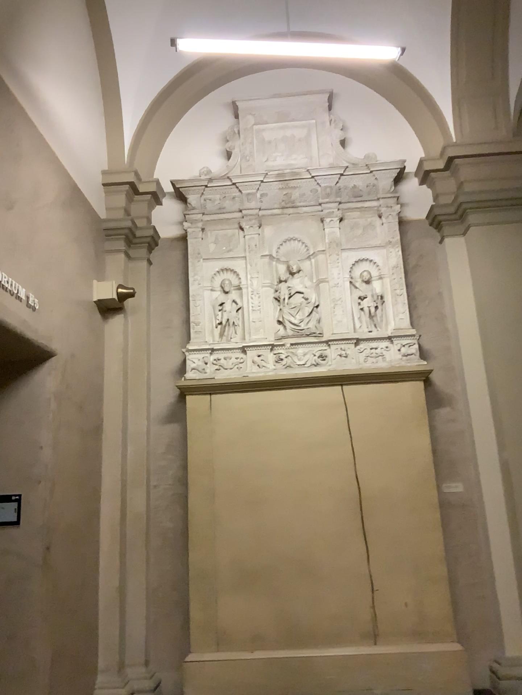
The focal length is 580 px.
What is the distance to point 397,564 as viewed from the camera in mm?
4770

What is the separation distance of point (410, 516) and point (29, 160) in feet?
13.1

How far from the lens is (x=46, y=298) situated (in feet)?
13.4

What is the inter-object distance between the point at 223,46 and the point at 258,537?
378 cm

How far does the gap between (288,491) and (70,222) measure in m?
2.86

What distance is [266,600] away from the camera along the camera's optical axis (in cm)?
475

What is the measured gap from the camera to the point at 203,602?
481cm

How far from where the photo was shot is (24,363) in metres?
4.08

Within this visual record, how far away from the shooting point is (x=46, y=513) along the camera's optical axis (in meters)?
4.00

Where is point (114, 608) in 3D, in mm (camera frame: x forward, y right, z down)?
(4754, -1194, 2200)

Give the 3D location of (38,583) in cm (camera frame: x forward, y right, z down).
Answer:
(381, -146, 160)

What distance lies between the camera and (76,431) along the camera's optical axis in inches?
172

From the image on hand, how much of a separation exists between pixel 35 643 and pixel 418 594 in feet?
9.52

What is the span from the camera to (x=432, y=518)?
486 centimetres

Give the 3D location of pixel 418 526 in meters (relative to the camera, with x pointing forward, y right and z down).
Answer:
(4.84, 1.32, 1.56)

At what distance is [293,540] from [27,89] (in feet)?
13.0

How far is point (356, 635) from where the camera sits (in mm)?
4637
